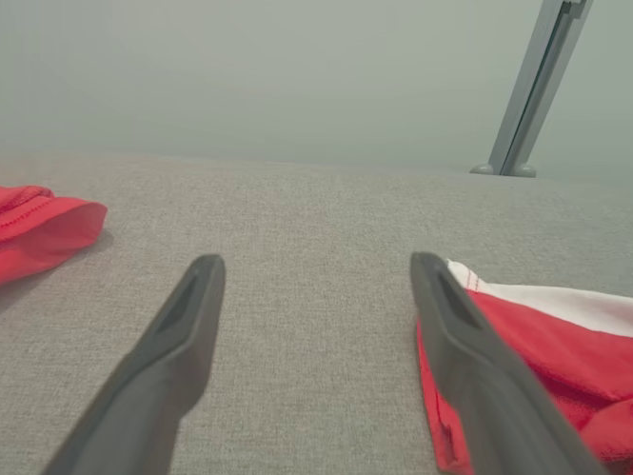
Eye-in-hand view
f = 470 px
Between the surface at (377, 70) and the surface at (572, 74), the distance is 30 cm.
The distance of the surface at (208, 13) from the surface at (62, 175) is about 32 cm.
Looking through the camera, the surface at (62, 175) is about 38 cm away.
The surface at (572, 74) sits 68 cm from the camera.
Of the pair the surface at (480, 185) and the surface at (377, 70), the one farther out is the surface at (377, 70).
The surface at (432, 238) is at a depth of 34 cm.
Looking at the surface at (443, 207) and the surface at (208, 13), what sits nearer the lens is the surface at (443, 207).
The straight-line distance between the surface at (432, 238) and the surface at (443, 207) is 5 cm.
